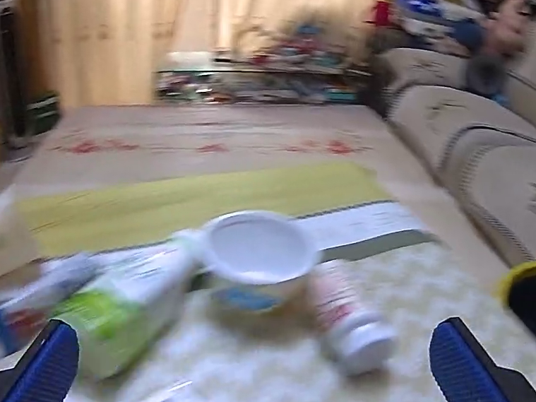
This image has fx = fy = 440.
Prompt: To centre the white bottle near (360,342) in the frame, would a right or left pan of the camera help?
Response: right

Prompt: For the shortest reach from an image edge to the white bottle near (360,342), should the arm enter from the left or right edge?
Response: right

